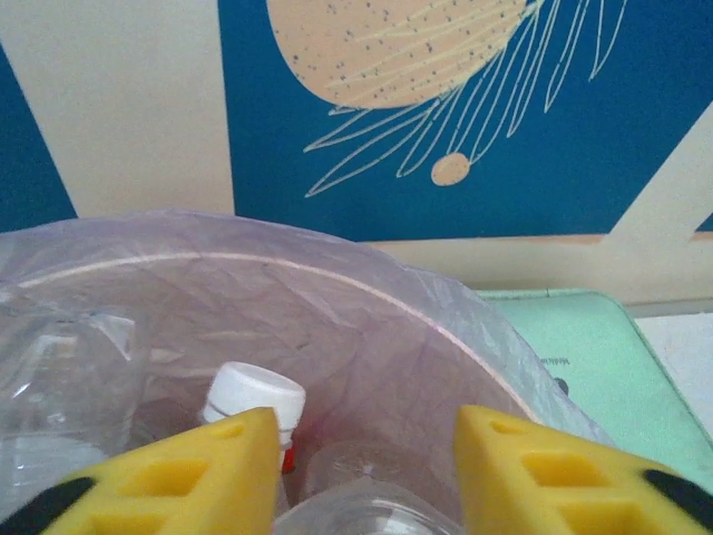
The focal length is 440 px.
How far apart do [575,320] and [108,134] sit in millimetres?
457

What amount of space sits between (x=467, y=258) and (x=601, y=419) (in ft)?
0.66

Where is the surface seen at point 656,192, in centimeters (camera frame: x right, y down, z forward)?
(31.9, -7.9, 46.2)

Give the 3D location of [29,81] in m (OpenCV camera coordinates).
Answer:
(-0.203, -0.115, 0.269)

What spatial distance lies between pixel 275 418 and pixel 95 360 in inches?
5.01

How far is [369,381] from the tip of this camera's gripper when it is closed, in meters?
0.12

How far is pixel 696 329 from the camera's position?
1.958ft

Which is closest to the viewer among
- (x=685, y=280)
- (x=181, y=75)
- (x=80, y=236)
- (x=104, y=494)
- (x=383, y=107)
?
(x=104, y=494)

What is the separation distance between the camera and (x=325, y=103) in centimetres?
31.8

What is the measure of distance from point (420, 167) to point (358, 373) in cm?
22.4

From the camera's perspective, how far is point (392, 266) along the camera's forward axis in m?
0.18

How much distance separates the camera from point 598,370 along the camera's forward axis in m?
0.42

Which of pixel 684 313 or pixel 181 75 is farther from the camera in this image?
pixel 684 313

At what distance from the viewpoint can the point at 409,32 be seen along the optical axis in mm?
291

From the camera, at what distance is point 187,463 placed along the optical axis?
2.79 inches

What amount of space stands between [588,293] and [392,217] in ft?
0.81

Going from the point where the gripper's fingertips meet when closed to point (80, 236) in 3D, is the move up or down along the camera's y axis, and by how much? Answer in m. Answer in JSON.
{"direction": "up", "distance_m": 0.046}

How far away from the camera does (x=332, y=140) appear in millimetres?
344

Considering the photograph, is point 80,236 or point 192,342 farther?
point 192,342

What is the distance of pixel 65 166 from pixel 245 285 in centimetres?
22.4

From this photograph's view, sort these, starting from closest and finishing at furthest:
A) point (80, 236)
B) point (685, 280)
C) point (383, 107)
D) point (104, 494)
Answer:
point (104, 494), point (80, 236), point (383, 107), point (685, 280)

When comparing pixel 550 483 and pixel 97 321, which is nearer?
pixel 550 483

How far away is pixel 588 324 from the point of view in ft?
1.50

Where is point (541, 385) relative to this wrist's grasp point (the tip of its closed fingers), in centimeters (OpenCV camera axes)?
(6.4, 0.7, 6.2)

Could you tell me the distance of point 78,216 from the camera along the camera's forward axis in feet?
1.15

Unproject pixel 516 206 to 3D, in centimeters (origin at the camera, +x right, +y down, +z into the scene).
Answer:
(16.0, -6.0, 44.0)

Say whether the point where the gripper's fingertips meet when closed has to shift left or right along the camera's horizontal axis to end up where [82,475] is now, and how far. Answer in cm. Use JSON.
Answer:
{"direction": "left", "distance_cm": 4.3}
